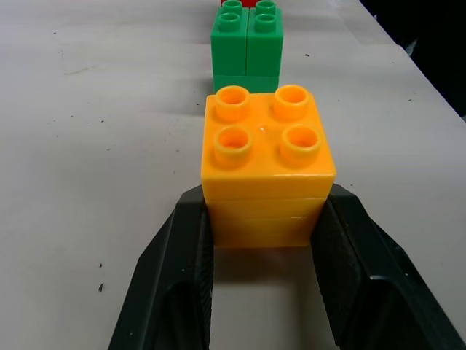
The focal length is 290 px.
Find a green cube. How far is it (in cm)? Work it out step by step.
Pixel: (228, 34)
Endpoints: (211, 36), (246, 38)
Span in the image = √((246 − 211)² + (38 − 36)²) = 35 px
Physical span ≈ 1.5 cm
Distance = focal length × physical span / span in the image = 290 × 1.5 / 35 = 12.4 cm
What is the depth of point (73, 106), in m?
0.143
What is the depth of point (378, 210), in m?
0.096
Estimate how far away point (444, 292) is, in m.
0.081
